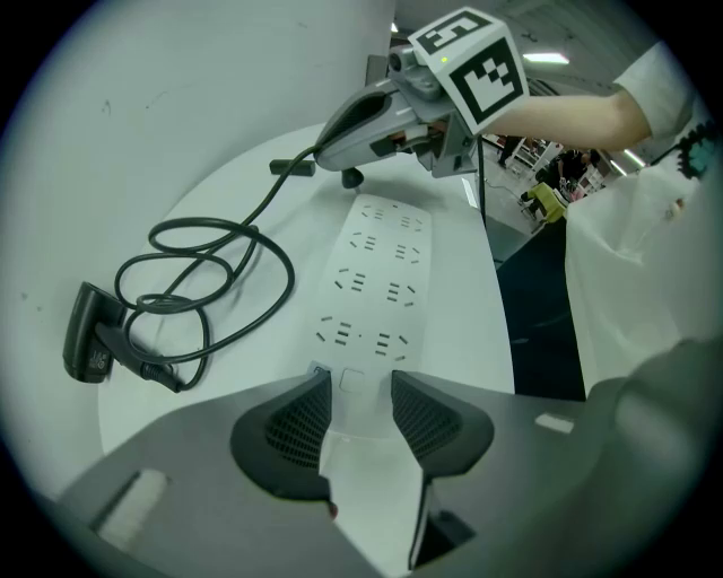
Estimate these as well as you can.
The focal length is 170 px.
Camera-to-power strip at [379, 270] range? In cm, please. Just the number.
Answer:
14.4
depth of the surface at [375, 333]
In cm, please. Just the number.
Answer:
13.2
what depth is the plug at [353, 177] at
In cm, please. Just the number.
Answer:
18.0
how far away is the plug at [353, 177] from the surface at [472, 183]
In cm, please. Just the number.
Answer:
26.1
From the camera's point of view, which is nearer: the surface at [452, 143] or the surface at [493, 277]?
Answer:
surface at [452, 143]
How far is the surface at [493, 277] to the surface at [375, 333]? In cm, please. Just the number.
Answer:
16.2
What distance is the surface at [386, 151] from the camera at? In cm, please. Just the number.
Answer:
12.7
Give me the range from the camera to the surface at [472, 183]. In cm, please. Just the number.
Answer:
27.2
